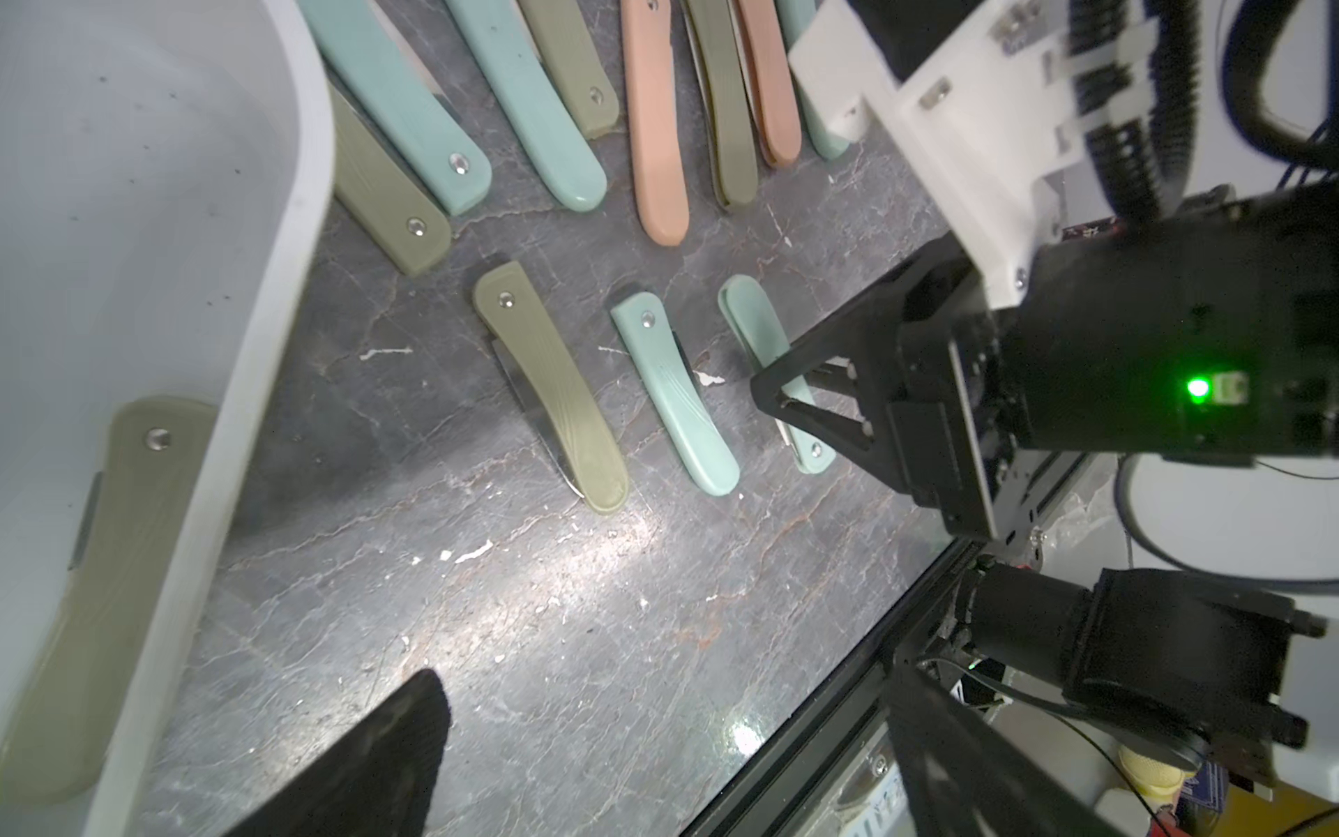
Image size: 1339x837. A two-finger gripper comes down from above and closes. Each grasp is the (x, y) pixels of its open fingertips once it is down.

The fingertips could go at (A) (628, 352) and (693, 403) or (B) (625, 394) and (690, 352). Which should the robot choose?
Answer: B

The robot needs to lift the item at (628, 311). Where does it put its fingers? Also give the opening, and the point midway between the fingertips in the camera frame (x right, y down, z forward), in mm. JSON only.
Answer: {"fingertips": [[638, 428], [705, 377]], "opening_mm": 41, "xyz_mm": [5, -9, 213]}

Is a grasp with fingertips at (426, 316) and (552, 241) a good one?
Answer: No

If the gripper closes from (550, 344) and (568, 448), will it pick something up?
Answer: No

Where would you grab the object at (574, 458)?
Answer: [[513, 424], [601, 368]]

